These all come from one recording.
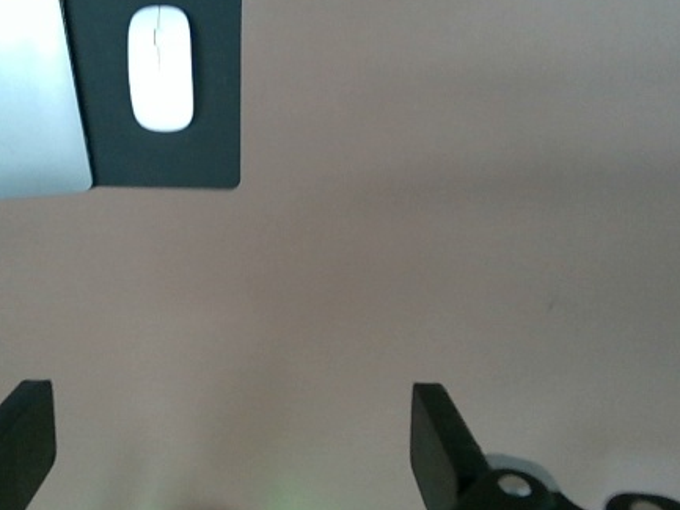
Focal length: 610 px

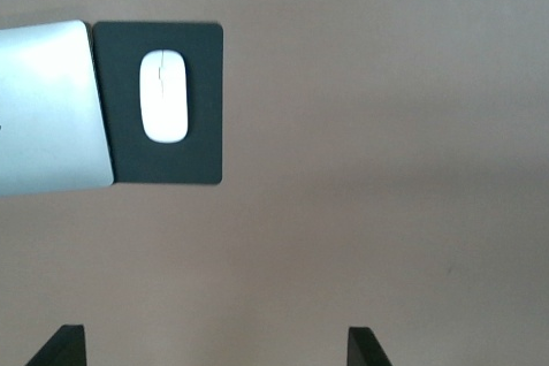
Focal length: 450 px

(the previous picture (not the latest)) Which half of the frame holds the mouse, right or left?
Left

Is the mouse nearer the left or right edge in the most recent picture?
Left

